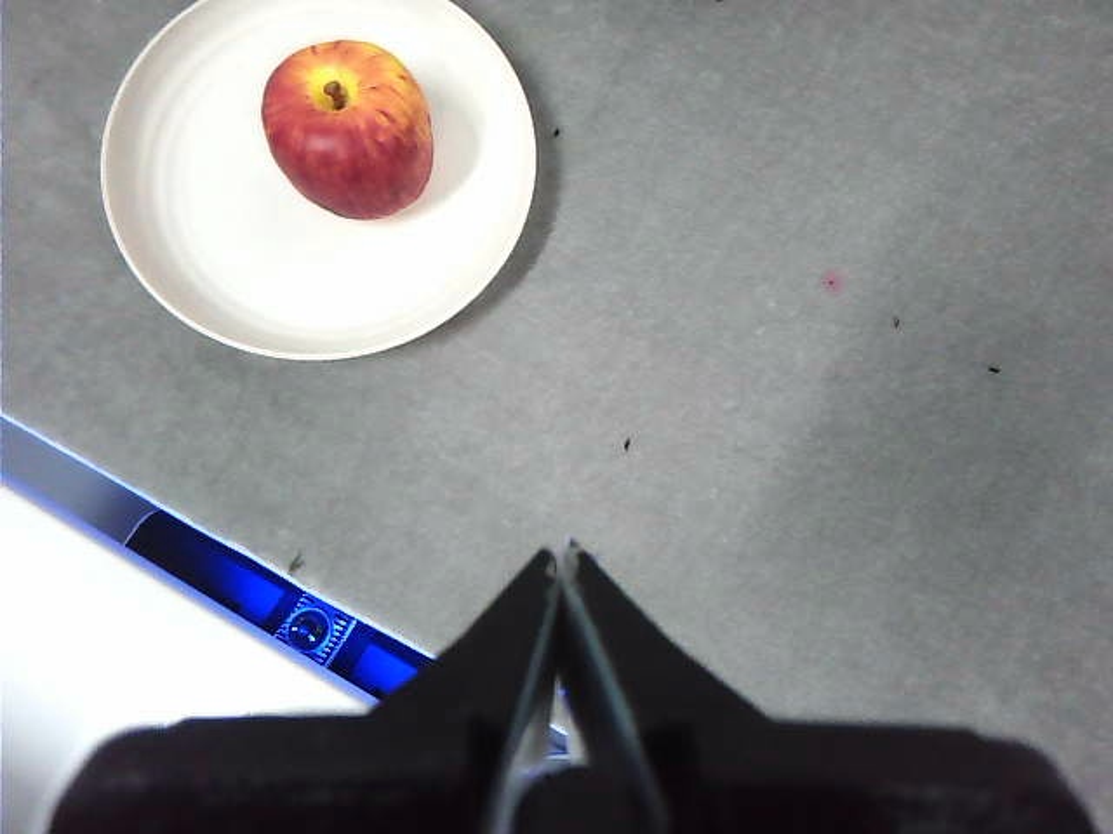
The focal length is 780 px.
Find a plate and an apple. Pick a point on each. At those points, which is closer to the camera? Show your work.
Plate: pixel (275, 277), depth ≈ 37.8 cm
Apple: pixel (345, 112), depth ≈ 32.3 cm
Depths: 32.3 < 37.8
Answer: apple
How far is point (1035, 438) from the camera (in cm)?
38.5
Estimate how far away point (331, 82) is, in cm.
32.5
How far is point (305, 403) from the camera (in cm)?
37.3
